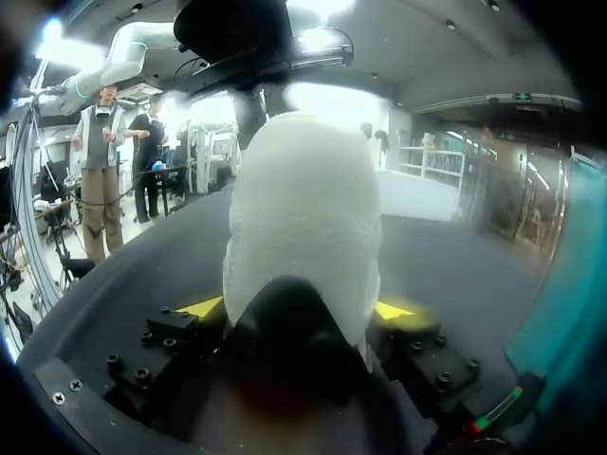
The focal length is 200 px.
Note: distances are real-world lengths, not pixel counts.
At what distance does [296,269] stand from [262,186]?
0.035 m

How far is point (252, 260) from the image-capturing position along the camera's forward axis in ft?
0.251

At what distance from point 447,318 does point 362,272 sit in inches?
5.00

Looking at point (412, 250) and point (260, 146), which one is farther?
point (412, 250)

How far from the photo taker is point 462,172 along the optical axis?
2289 mm

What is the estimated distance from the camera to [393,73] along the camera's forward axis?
2.942 meters

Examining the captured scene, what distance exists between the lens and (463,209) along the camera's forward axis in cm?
243.1

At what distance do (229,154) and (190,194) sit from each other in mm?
1908

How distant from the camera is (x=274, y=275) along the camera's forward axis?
7.5 cm

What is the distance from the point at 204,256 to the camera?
0.203 m

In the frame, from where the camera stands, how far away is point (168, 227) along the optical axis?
275mm

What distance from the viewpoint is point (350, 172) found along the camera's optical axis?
0.075 m

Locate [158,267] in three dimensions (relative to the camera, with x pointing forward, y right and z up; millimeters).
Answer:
(170, -144, -39)

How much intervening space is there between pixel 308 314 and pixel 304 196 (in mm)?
43

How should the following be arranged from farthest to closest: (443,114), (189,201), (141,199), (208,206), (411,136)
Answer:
(411,136) > (443,114) > (141,199) > (189,201) > (208,206)

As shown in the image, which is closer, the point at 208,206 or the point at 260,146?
the point at 260,146

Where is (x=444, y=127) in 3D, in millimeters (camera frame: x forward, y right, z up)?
(3423, 3605, 2518)

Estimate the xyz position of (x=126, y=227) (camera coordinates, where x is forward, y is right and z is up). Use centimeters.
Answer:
(197.3, -229.2, 4.5)

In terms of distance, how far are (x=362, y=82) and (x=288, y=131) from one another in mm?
5060

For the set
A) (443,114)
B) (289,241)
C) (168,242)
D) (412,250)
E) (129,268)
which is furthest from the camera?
(443,114)

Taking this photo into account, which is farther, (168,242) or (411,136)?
(411,136)

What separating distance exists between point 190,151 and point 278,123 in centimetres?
224.7

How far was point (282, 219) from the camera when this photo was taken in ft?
0.246
